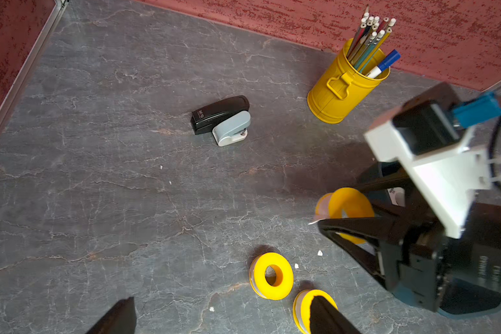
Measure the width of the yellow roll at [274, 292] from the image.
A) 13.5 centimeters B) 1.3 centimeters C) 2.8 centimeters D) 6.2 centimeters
D
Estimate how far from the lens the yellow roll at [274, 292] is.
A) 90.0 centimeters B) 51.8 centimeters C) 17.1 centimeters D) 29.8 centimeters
D
